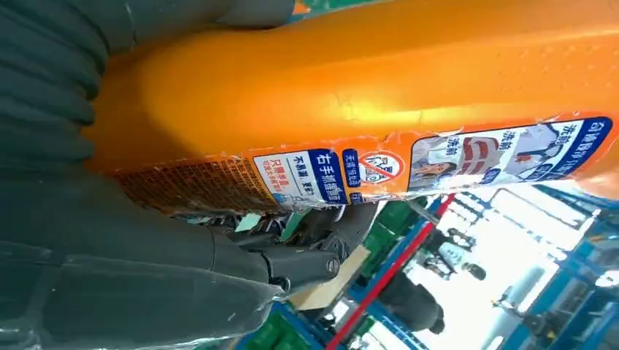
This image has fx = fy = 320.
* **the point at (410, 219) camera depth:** 2.3 meters
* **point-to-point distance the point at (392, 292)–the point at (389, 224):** 0.5 meters
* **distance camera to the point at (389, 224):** 2.4 meters
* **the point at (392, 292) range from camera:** 2.4 meters
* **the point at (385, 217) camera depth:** 2.4 meters
